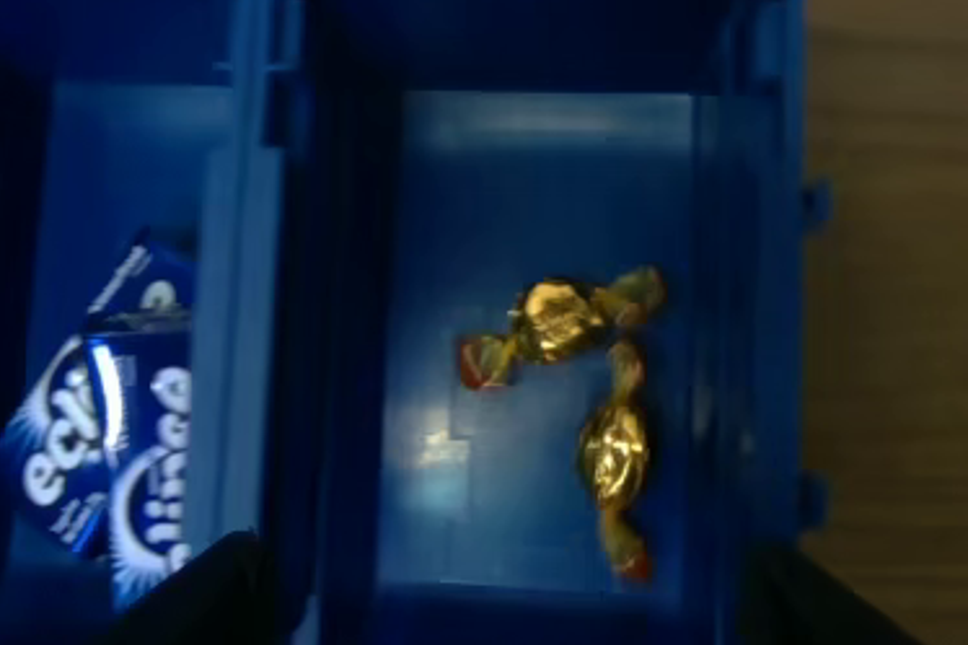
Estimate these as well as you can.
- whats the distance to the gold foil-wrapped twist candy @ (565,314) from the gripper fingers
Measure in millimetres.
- 119 millimetres.
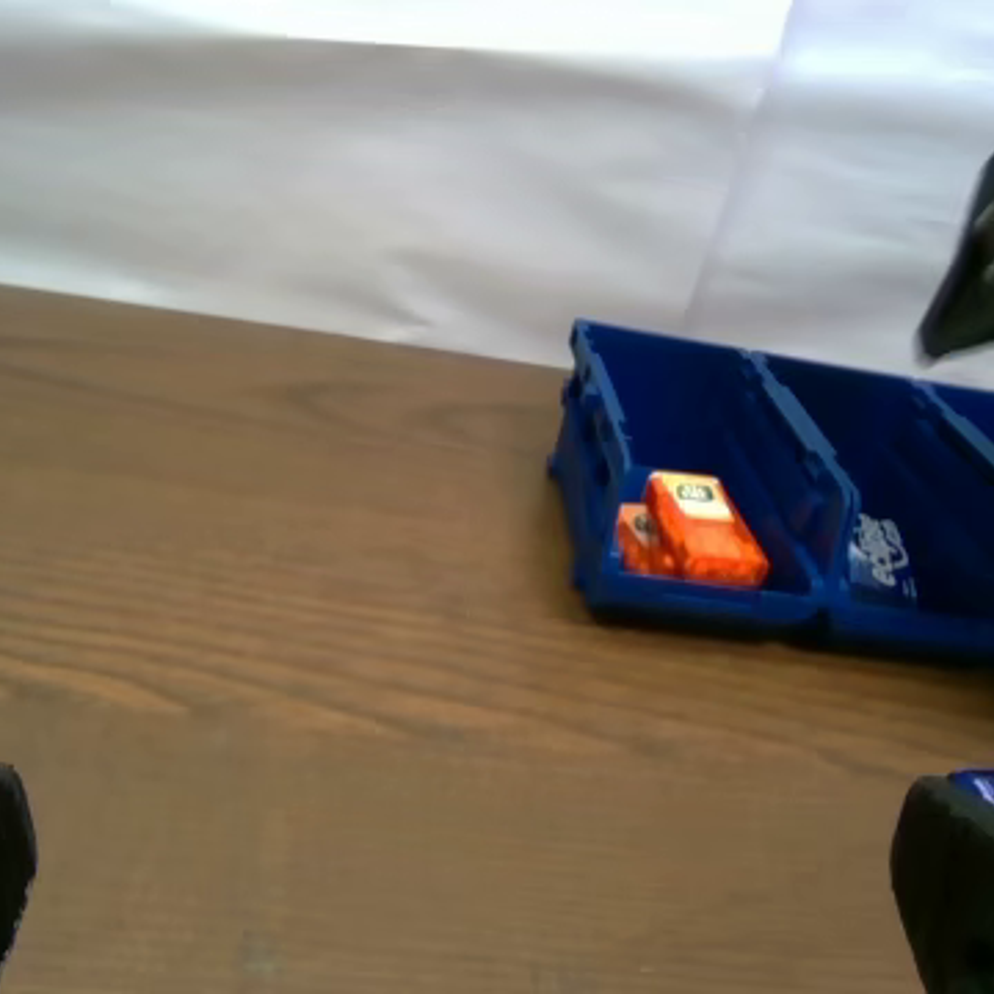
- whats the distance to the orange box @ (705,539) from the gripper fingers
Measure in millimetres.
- 307 millimetres.
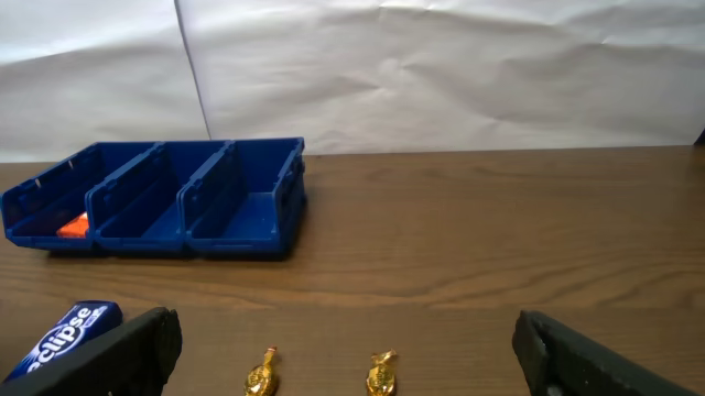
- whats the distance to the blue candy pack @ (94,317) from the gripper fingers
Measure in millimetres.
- 292 millimetres.
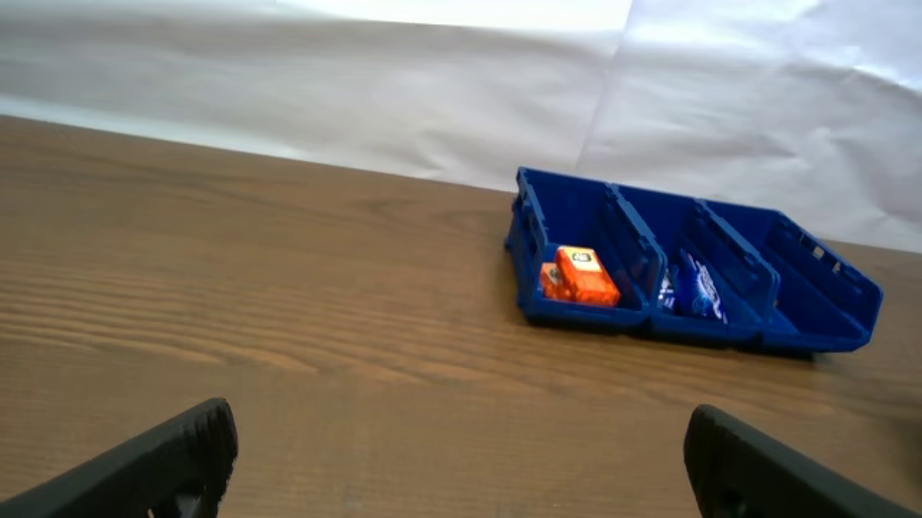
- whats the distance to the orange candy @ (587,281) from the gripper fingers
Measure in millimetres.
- 308 millimetres.
